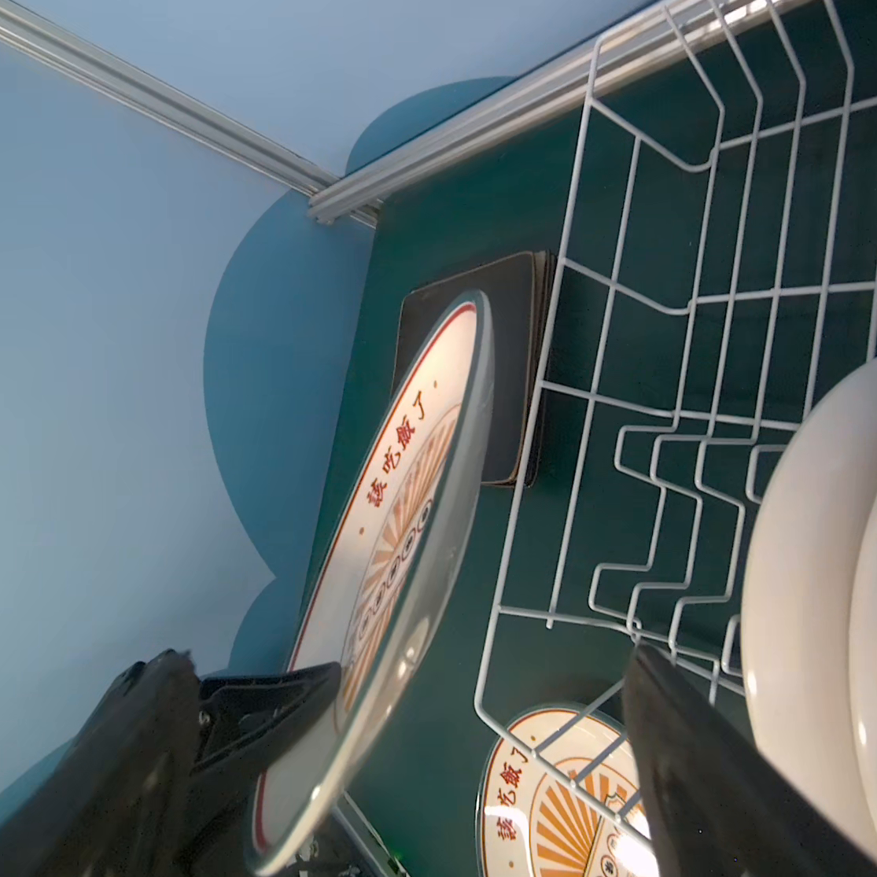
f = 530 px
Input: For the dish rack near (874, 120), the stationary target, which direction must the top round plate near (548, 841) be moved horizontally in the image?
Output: right
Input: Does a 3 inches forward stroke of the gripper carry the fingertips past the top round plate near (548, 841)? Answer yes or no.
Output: No
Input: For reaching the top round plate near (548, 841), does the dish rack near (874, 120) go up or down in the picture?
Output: down
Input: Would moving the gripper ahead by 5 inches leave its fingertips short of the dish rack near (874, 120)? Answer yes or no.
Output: Yes
